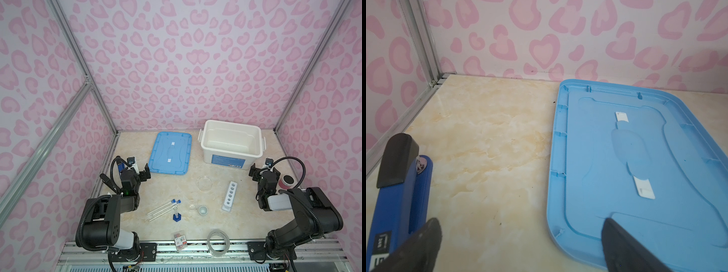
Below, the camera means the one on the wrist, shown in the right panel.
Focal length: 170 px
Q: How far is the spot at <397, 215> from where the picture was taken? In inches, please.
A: 5.3
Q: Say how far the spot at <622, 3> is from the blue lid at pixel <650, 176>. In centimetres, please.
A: 32.1
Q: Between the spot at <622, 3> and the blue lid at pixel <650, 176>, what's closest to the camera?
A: blue lid at pixel <650, 176>
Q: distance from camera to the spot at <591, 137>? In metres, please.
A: 0.295
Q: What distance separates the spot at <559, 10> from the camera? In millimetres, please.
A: 360
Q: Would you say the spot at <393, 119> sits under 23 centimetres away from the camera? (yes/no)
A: No
